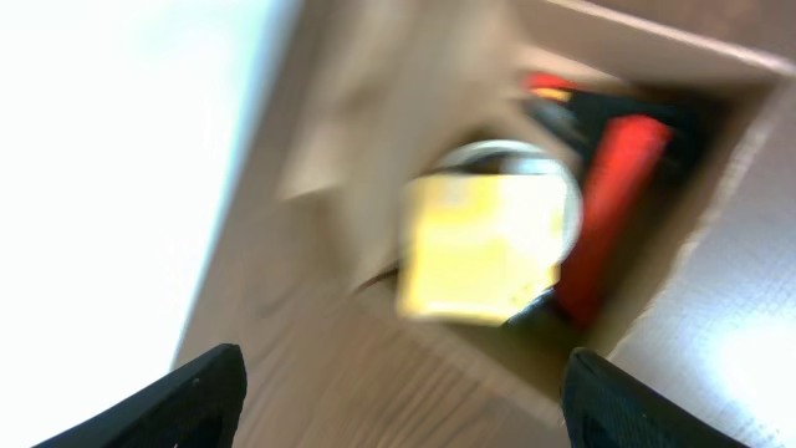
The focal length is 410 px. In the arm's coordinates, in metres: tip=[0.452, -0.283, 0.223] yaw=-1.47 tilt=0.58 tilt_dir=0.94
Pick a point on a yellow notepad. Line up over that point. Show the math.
Yellow notepad: pixel (485, 224)
Going straight down, the gripper lands at: (505, 273)
Error right in the image ≈ -0.012 m
Error up in the image ≈ 0.024 m
Image right, in the arm's axes = (cos(yaw), sin(yaw)) = (cos(-1.47), sin(-1.47)) = (0.101, -0.995)
Image up, in the arm's axes = (-sin(yaw), cos(yaw)) = (0.995, 0.101)
Move = error right · image right + error up · image up = -0.012 · (0.101, -0.995) + 0.024 · (0.995, 0.101) = (0.023, 0.014) m
New position = tip + move = (0.452, -0.283) + (0.023, 0.014) = (0.475, -0.269) m
Length of the move = √(0.023² + 0.014²) = 0.027 m
Lined up before moving (within 0.02 m)? 0.027 ≥ 0.02, so no
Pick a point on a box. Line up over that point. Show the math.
Box: pixel (474, 42)
Going straight down, the gripper lands at: (505, 273)
Error right in the image ≈ -0.048 m
Error up in the image ≈ 0.156 m
Image right, in the arm's axes = (cos(yaw), sin(yaw)) = (cos(-1.47), sin(-1.47)) = (0.101, -0.995)
Image up, in the arm's axes = (-sin(yaw), cos(yaw)) = (0.995, 0.101)
Move = error right · image right + error up · image up = -0.048 · (0.101, -0.995) + 0.156 · (0.995, 0.101) = (0.150, 0.064) m
New position = tip + move = (0.452, -0.283) + (0.150, 0.064) = (0.602, -0.219) m
Length of the move = √(0.150² + 0.064²) = 0.163 m
Lined up before moving (within 0.02 m)? 0.163 ≥ 0.02, so no
